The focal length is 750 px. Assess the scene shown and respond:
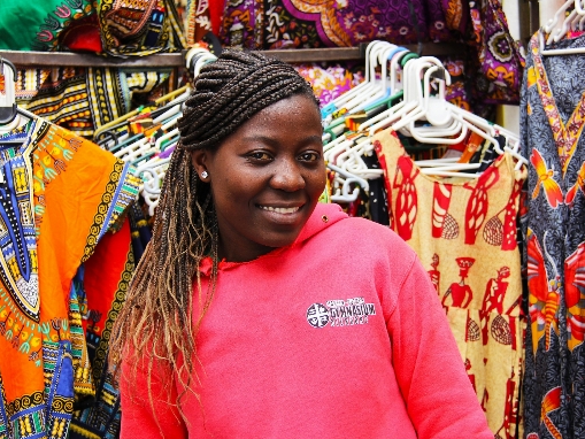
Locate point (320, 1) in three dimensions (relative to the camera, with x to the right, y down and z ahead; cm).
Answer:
(8, -60, 206)

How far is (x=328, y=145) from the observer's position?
5.81ft

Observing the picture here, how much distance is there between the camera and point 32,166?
1.62 metres

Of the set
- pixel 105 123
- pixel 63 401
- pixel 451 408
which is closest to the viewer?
pixel 451 408

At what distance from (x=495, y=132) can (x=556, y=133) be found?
0.55 feet

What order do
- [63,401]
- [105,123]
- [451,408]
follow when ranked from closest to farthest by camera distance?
1. [451,408]
2. [63,401]
3. [105,123]

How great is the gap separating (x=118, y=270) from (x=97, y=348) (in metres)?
0.18

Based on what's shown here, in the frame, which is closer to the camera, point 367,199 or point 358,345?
point 358,345

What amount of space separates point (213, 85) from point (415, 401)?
21.9 inches

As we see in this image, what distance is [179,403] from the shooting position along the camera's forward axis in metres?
1.15

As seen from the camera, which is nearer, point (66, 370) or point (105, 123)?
point (66, 370)

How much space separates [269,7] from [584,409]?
1302 millimetres

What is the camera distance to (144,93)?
80.8 inches

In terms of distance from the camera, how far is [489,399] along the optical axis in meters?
1.76

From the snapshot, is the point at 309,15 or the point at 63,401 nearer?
the point at 63,401

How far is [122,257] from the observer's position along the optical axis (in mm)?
1688

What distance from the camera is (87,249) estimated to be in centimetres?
162

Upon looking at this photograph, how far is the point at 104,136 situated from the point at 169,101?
7.7 inches

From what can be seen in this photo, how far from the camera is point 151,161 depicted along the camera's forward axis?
1.77 metres

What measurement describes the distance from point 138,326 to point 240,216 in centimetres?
24

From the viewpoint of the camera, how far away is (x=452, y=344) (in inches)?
43.3

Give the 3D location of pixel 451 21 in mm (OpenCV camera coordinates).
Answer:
(425, -531, 2012)

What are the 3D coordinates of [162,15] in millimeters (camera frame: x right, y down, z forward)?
(-348, -546, 2020)
